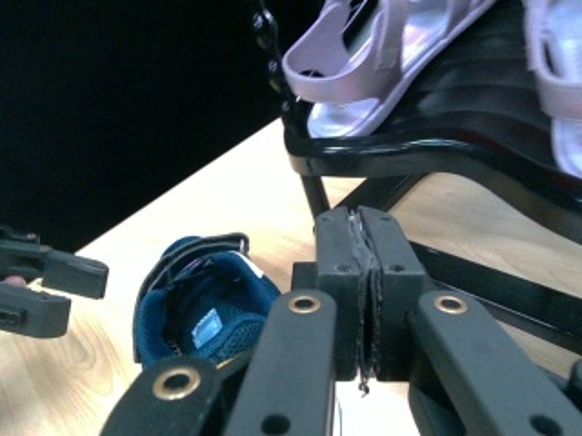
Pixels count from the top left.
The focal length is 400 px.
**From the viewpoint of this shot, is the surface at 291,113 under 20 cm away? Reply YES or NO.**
NO.

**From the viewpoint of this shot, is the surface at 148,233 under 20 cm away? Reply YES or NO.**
NO.

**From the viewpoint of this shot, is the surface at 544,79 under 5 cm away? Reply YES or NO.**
NO.

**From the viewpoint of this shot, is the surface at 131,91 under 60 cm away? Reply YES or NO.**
NO.

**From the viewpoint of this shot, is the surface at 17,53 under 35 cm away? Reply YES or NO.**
NO.

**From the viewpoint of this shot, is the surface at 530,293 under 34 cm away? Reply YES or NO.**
YES.

